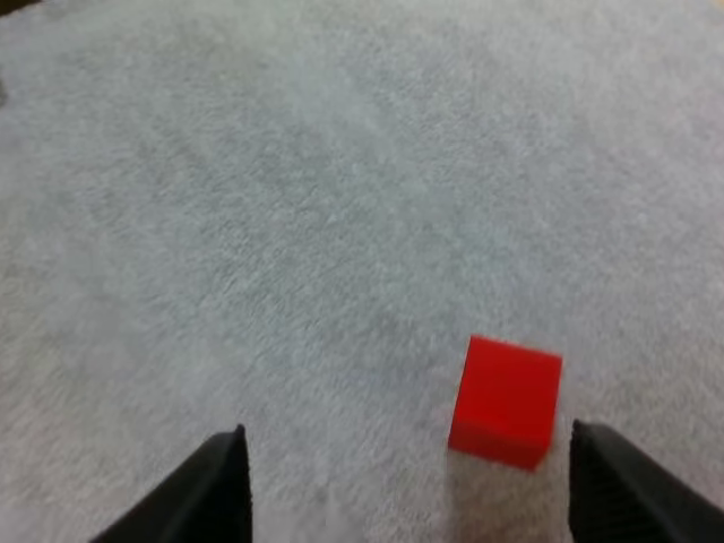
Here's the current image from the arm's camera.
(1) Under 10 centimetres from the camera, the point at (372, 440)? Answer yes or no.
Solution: no
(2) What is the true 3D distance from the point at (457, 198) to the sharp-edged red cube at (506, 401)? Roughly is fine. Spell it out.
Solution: thirteen centimetres
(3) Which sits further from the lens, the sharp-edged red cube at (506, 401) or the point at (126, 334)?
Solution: the point at (126, 334)
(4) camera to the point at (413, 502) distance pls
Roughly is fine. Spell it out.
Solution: thirty centimetres
